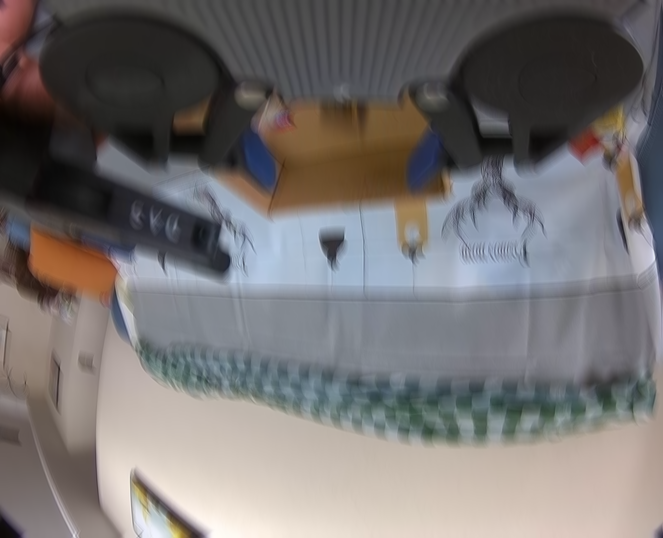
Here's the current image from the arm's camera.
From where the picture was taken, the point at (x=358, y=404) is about fifty-eight centimetres away.
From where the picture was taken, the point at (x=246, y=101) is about six centimetres away.
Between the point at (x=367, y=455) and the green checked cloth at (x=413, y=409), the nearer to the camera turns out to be the green checked cloth at (x=413, y=409).
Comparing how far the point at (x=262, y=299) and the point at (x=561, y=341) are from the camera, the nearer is the point at (x=561, y=341).
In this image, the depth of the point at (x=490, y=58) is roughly five centimetres.
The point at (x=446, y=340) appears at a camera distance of fifty-three centimetres.
